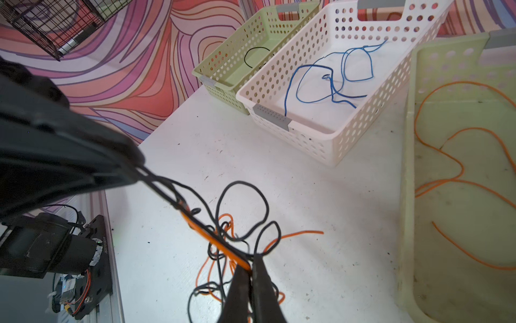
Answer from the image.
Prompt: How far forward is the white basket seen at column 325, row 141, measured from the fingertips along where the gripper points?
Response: 0.142 meters

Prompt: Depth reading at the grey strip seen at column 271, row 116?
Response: 0.273 meters

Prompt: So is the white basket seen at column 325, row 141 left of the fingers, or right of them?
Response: right

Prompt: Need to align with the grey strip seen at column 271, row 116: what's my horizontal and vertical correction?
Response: right: 0.039 meters; up: 0.021 meters

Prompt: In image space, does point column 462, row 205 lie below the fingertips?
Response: no

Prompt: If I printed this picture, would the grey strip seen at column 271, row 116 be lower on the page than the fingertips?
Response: no

